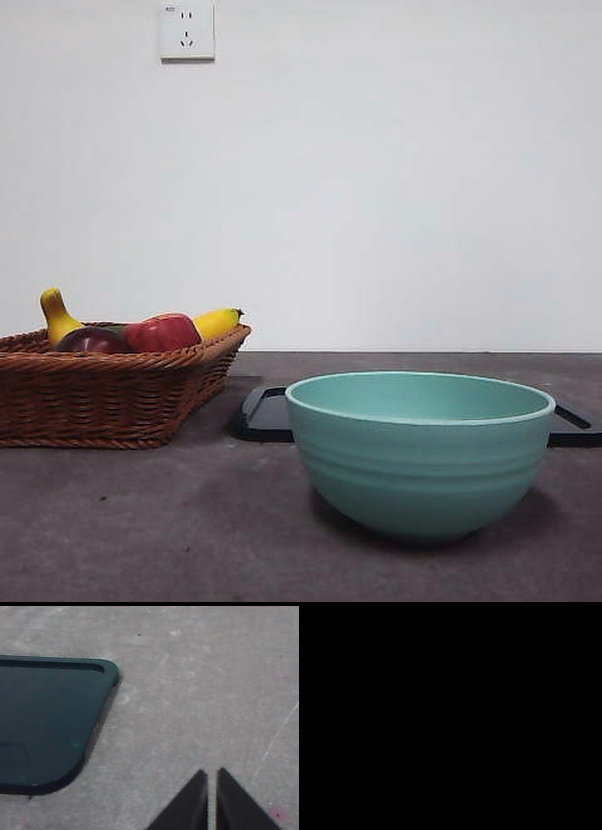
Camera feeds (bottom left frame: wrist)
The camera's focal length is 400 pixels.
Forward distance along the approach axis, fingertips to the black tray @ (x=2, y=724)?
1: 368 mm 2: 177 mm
2
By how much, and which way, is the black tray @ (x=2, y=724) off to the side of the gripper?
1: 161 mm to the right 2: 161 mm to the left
2
